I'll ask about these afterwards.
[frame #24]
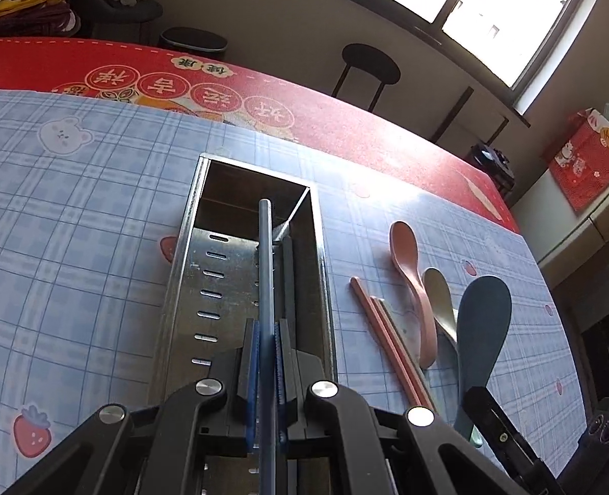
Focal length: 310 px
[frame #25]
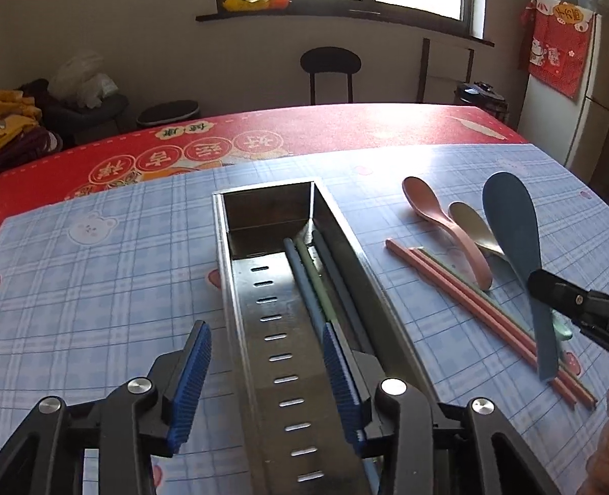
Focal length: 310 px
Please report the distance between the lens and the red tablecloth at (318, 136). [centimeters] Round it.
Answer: 45
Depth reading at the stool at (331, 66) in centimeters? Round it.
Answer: 110
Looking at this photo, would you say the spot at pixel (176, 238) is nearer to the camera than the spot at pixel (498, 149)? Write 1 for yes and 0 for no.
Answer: 1
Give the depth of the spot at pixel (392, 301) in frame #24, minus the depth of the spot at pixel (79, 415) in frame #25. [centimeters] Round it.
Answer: 21
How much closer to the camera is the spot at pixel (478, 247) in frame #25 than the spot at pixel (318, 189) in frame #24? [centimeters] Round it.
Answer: 6
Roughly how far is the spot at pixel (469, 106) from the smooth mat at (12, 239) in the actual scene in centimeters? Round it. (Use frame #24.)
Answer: 171
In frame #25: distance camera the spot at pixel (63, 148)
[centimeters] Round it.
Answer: 70
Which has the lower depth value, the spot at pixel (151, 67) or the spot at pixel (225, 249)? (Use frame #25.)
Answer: spot at pixel (225, 249)
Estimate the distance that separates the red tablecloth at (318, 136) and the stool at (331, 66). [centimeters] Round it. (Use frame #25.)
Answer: 86
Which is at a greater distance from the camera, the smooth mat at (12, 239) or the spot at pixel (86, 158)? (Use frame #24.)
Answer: spot at pixel (86, 158)
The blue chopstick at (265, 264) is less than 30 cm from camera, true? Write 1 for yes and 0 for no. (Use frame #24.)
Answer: 1
